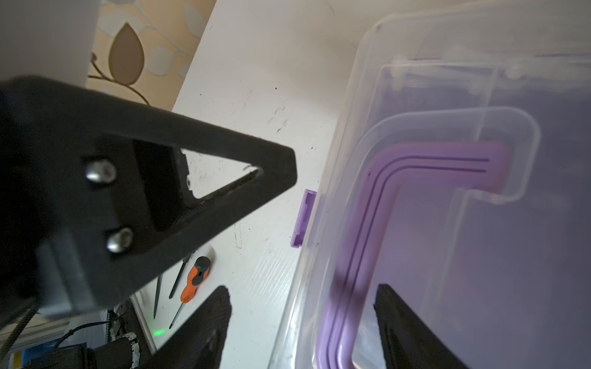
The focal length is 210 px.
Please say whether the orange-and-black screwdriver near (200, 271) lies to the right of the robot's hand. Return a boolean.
false

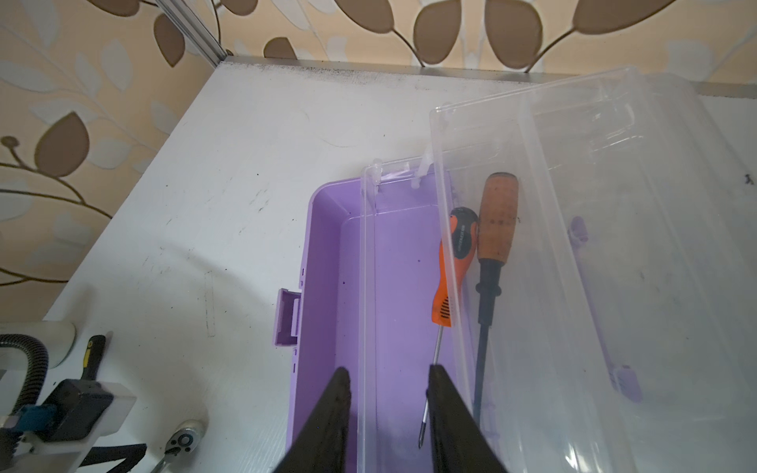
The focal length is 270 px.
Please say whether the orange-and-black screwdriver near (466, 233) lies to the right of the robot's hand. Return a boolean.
true

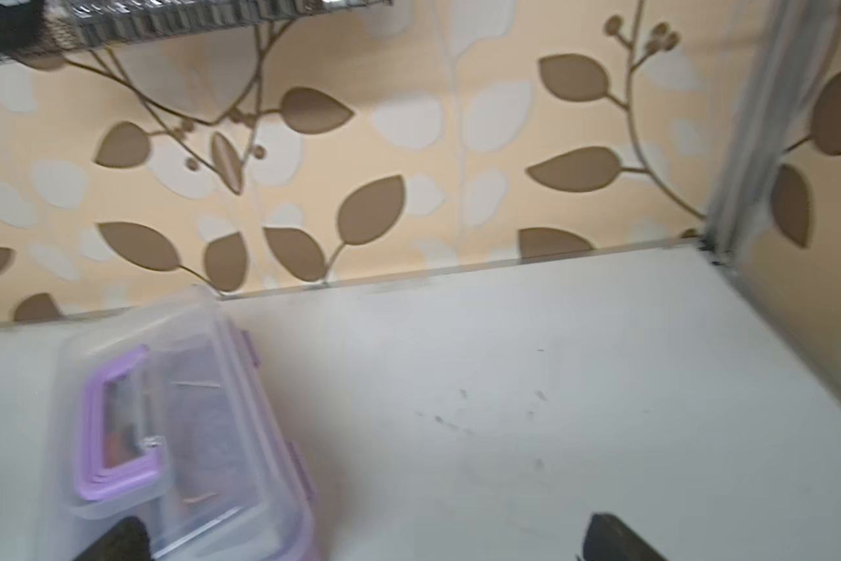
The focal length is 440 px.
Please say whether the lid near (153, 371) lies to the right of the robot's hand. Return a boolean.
false

